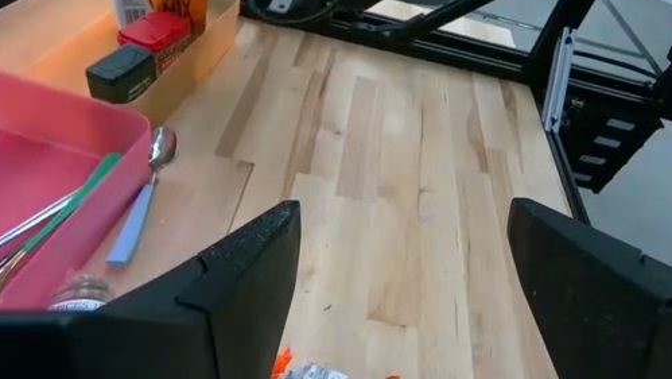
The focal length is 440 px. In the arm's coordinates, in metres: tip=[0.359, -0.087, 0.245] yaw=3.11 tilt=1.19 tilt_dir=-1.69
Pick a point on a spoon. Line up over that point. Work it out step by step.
Spoon: pixel (164, 140)
Spot straight below the gripper: below the picture
Gap right in the picture ≈ -0.159 m
Gap up in the picture ≈ 0.246 m
Picture right, in the arm's axes = (cos(yaw), sin(yaw)) = (cos(3.11), sin(3.11)) = (-1.000, 0.032)
Picture up, in the arm's axes = (-sin(yaw), cos(yaw)) = (-0.032, -1.000)
Move = gap right · picture right + gap up · picture up = -0.159 · (-1.000, 0.032) + 0.246 · (-0.032, -1.000) = (0.151, -0.251) m
Target = tip + move = (0.359, -0.087) + (0.151, -0.251) = (0.510, -0.338) m
Length of the move = √(0.151² + (-0.251)²) = 0.293 m
Already lined up (within 0.02 m)? 0.293 ≥ 0.02, so no
